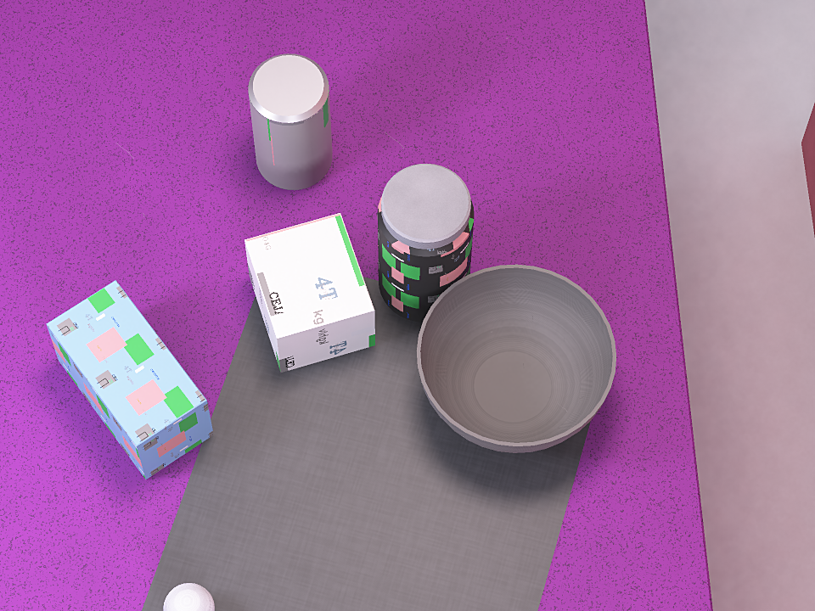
Q1. What is the depth value of the can at pixel x=291, y=120, in cm? Tell me briefly.
A1. Looks like 178 cm.

Q2. What is the depth value of the jar at pixel x=423, y=238, in cm? Tell me briefly.
A2. Looks like 171 cm.

Q3. What is the depth value of the surface at x=480, y=355, in cm? Tell me briefly.
A3. Looks like 182 cm.

Q4. What is the depth value of the surface at x=176, y=240, in cm? Tell me briefly.
A4. Looks like 187 cm.

Q5. What is the depth value of the surface at x=480, y=386, in cm? Tell me briefly.
A5. Looks like 181 cm.

Q6. What is the depth value of the surface at x=179, y=452, in cm? Tell me briefly.
A6. Looks like 178 cm.

Q7. Which of the two, the surface at x=796, y=599 or the surface at x=486, y=367, is further from the camera? Tell me briefly.
A7. The surface at x=796, y=599, I'd say.

Q8. What is the distance between the surface at x=484, y=336 and the surface at x=486, y=367, measured point to point, in cm? Tell me briefly.
A8. The distance is about 3 cm.

